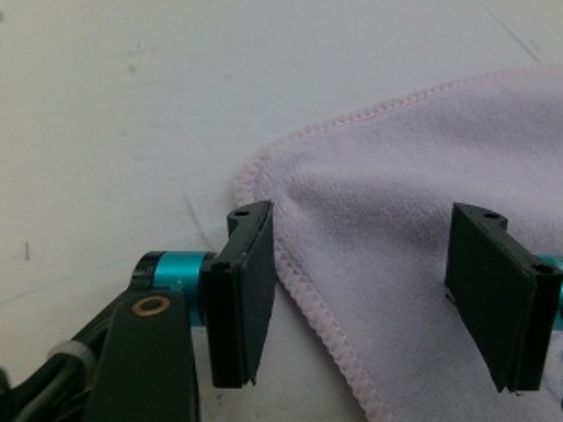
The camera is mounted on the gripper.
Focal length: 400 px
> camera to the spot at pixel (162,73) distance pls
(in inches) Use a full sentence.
Measured from the camera, the spot at pixel (162,73) is 5.7 in away.
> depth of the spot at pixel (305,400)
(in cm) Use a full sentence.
The spot at pixel (305,400) is at a depth of 9.2 cm.
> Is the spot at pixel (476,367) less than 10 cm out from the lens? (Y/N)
Y.
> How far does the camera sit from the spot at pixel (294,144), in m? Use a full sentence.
Relative to the camera, the spot at pixel (294,144) sits at a depth of 0.115 m.
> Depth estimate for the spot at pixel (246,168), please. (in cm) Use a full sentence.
Relative to the camera, the spot at pixel (246,168) sits at a depth of 12.3 cm.
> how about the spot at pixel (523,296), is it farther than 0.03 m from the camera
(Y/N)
Y.
